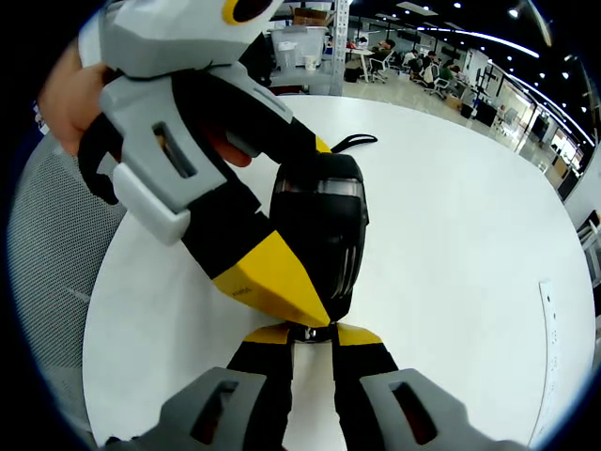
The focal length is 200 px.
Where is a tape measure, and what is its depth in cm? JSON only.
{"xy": [320, 225], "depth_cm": 8.3}
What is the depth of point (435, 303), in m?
0.13
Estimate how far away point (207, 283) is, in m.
0.14
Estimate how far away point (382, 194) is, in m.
0.20
